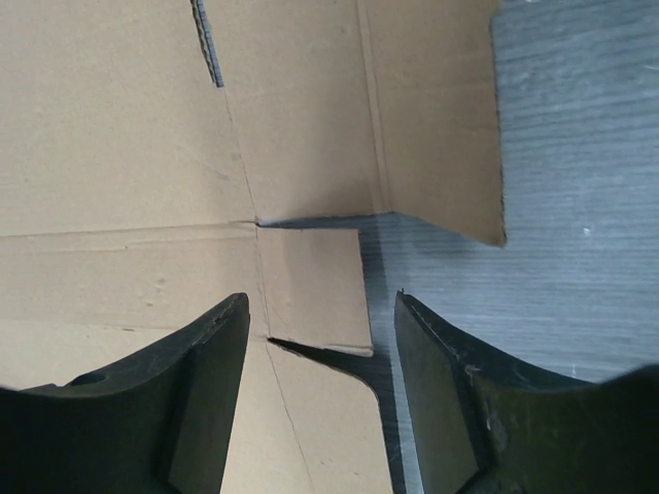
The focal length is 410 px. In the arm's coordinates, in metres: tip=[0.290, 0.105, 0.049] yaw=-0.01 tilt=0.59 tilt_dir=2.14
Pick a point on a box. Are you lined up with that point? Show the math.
Box: at (145, 172)
Going straight down, the gripper lands at: (345, 264)
Offset right in the image: about -0.103 m
Offset up in the image: about 0.035 m
Image right, in the arm's axes = (cos(yaw), sin(yaw)) = (cos(-0.01), sin(-0.01)) = (1.000, -0.010)
Image up, in the arm's axes = (-sin(yaw), cos(yaw)) = (0.010, 1.000)
Move = offset right * image right + offset up * image up = -0.103 * (1.000, -0.010) + 0.035 * (0.010, 1.000) = (-0.103, 0.036) m
New position = tip + move = (0.290, 0.105) + (-0.103, 0.036) = (0.187, 0.141) m
Length of the move = sqrt((-0.103)^2 + 0.036^2) = 0.109 m
Lined up (within 0.02 m)? 0.109 >= 0.02, so no
